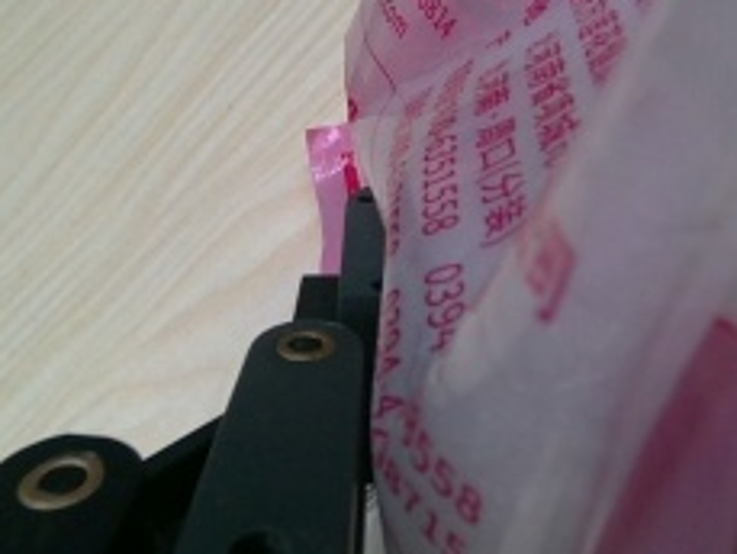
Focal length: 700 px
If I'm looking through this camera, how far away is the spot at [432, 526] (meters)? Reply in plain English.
The range from the camera to the spot at [432, 526] is 0.070 m.
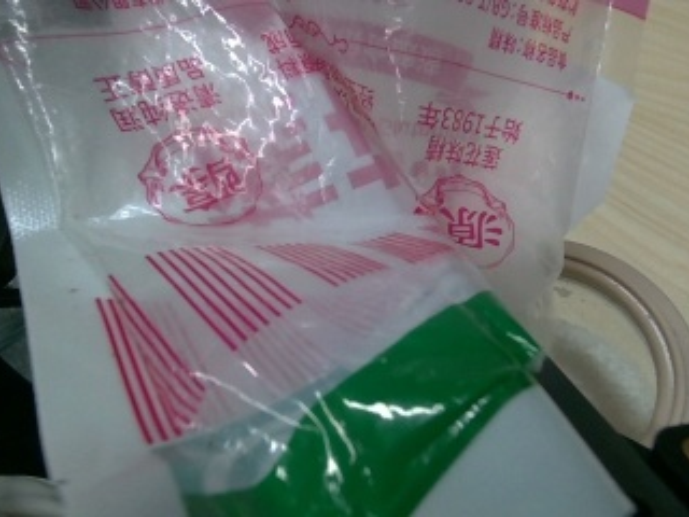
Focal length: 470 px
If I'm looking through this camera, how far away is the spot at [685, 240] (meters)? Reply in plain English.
The range from the camera to the spot at [685, 240] is 0.214 m.
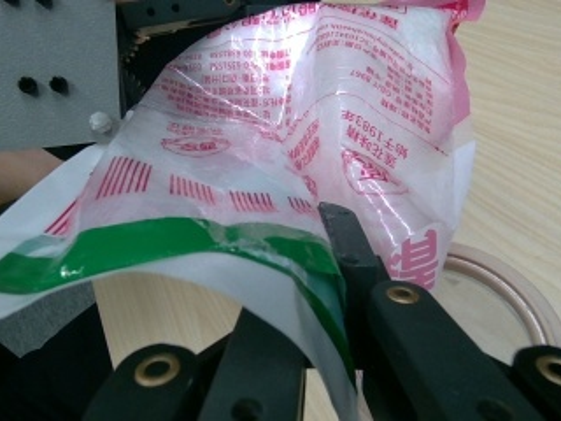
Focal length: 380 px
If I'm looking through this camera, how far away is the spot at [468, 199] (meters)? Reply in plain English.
The range from the camera to the spot at [468, 199] is 0.262 m.
